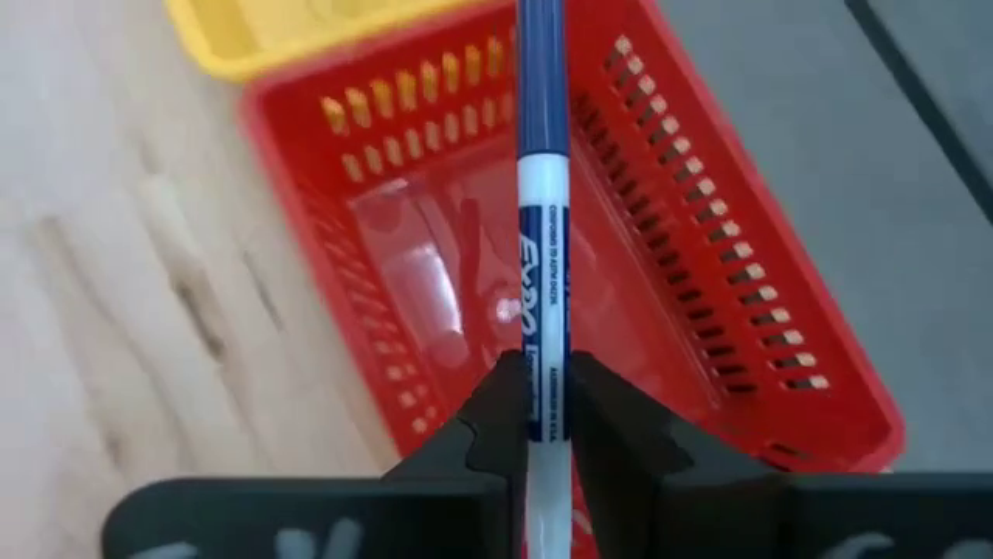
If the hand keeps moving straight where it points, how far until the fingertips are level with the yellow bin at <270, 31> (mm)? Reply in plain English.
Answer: Looking down the gripper's axis, the fingertips are behind the yellow bin at <270, 31> by 106 millimetres.
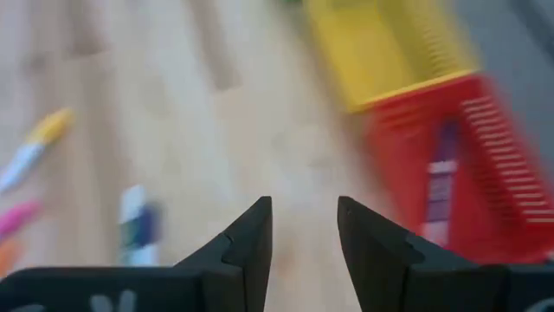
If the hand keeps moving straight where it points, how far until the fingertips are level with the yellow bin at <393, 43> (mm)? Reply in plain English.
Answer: Looking down the gripper's axis, the fingertips are behind the yellow bin at <393, 43> by 244 millimetres.
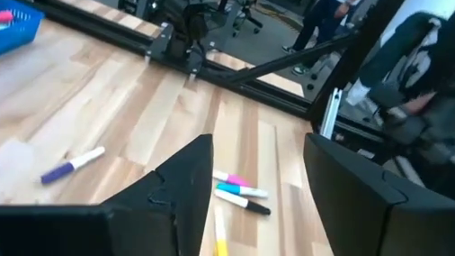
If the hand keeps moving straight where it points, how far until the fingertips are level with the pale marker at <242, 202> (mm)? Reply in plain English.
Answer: Looking down the gripper's axis, the fingertips are behind the pale marker at <242, 202> by 256 millimetres.
